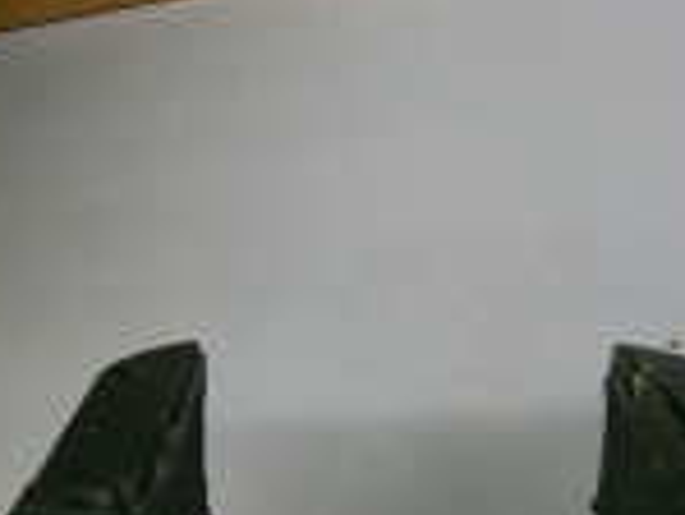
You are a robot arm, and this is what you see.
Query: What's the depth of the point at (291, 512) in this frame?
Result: 5.2 in
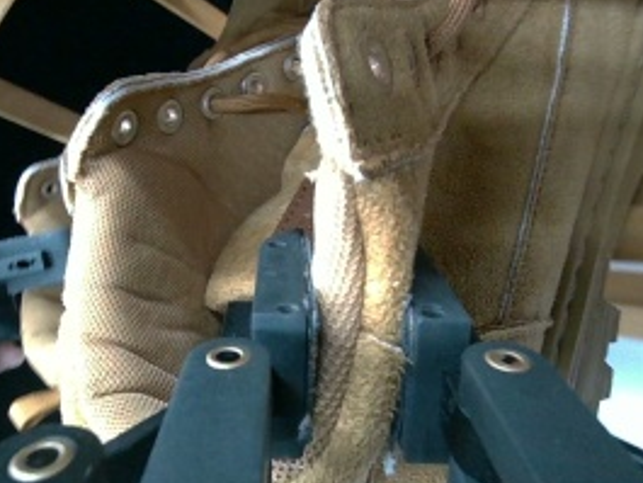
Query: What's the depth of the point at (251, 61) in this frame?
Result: 6.9 in
